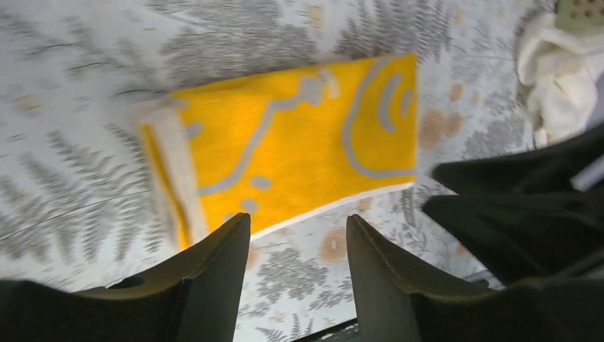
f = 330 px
how far between the surface at (x=292, y=190) and the surface at (x=404, y=280)
(Unit: centimetres)
Answer: around 20.5cm
Is the surface at (x=393, y=340) at a shallower depth than the surface at (x=539, y=21)?
Answer: yes
How far would I have to move to get from the surface at (x=198, y=269) to the surface at (x=267, y=30) in a straight line in centimetres?
Answer: around 21.0cm
Checking: how far is the surface at (x=539, y=21) from the surface at (x=393, y=340) in centimetres?
Answer: around 50.7cm
depth of the surface at (x=404, y=280)
(Unit: centimetres)
Answer: around 7.6cm
For this photo, is the surface at (x=267, y=30) or the surface at (x=385, y=133) closer to the camera?
Answer: the surface at (x=267, y=30)
